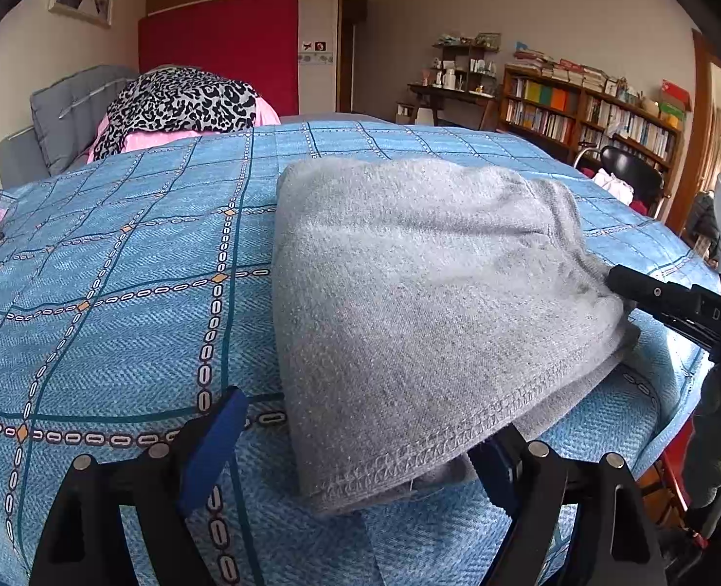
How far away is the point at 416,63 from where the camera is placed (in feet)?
9.956

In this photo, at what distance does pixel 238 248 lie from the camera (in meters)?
0.249

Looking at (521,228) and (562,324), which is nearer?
(562,324)

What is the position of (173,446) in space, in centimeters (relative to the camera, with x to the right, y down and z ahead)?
(-5.3, 4.3, 6.5)

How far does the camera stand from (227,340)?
16.0 cm

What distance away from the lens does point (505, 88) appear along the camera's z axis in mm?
2019

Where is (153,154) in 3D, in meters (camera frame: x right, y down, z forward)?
(-0.453, -0.317, 0.498)

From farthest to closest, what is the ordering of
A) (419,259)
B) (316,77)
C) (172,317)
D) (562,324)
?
(316,77)
(172,317)
(419,259)
(562,324)

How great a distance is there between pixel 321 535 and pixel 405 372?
7.4 cm

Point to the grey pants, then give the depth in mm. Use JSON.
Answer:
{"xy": [424, 298], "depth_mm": 114}

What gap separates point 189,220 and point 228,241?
3.36 inches

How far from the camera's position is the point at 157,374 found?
131 mm

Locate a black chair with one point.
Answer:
[633, 171]

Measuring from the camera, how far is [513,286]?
0.128 metres

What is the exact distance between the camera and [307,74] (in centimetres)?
302.0

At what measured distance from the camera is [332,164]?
0.743ft

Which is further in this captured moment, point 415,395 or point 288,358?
point 288,358

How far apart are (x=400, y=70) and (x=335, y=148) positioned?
408.0cm

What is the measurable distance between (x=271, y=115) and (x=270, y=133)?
493 mm

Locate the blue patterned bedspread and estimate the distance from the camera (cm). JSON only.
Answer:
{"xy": [108, 288], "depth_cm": 19.5}
